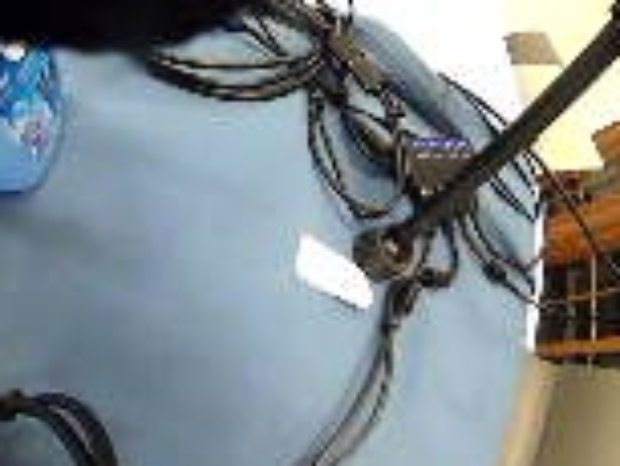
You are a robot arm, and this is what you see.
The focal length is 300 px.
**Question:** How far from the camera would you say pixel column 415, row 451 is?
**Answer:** 0.167 m

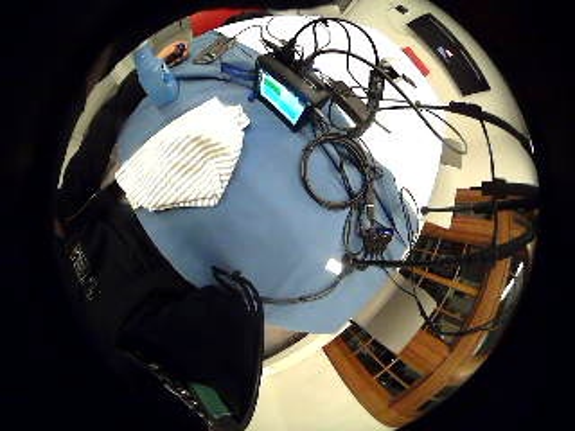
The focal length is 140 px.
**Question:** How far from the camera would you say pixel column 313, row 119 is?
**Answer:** 0.251 m

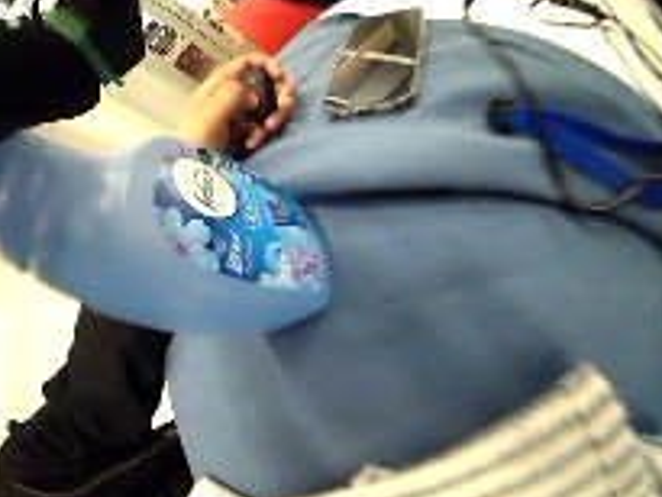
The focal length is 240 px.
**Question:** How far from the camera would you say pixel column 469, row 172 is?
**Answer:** 0.096 m

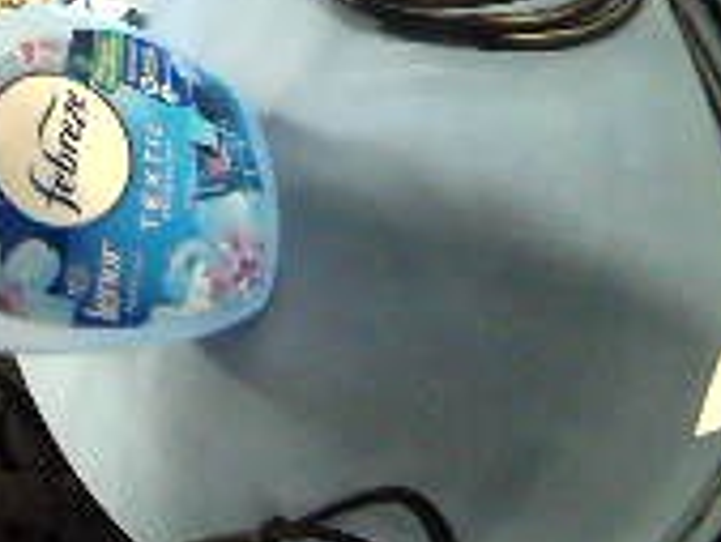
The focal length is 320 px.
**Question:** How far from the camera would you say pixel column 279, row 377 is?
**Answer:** 0.112 m

